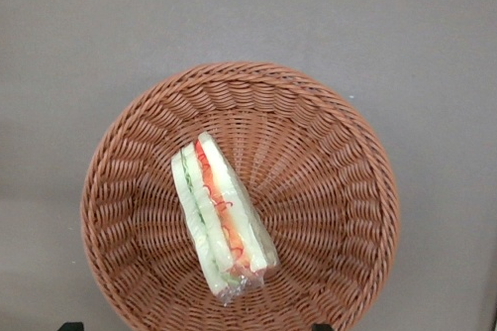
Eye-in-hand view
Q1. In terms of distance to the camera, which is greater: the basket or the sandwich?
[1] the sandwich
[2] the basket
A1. [2] the basket

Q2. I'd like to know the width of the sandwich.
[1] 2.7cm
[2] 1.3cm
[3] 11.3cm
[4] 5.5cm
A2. [4] 5.5cm

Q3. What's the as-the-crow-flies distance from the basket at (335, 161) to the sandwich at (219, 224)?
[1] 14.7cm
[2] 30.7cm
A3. [1] 14.7cm

